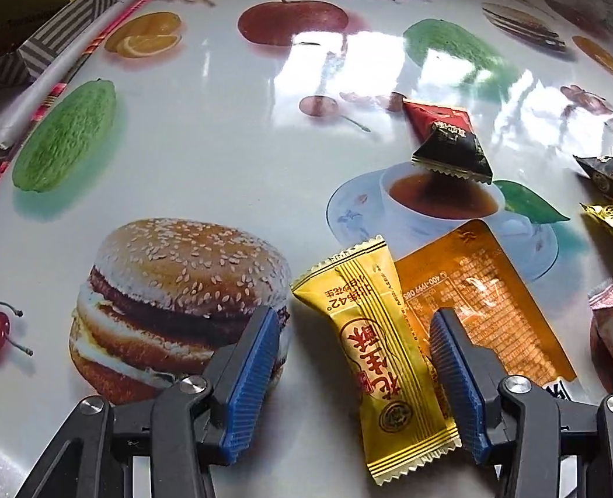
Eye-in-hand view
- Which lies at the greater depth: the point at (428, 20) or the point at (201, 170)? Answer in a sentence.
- The point at (428, 20) sits farther back.
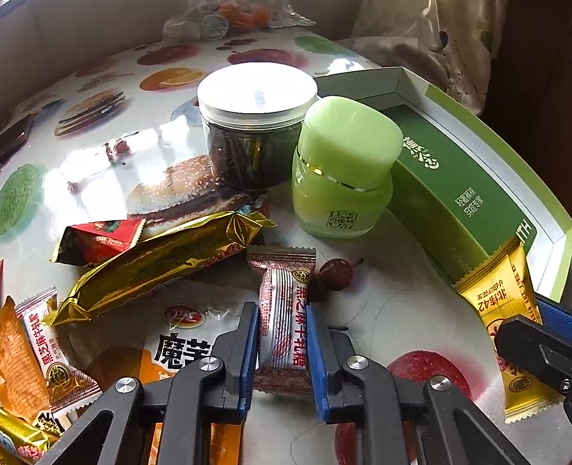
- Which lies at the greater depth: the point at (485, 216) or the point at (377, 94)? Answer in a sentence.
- The point at (377, 94) sits farther back.
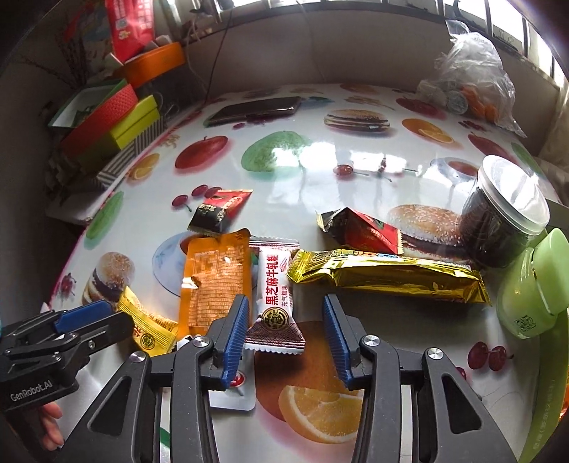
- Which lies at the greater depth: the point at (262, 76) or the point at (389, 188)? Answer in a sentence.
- The point at (262, 76) sits farther back.
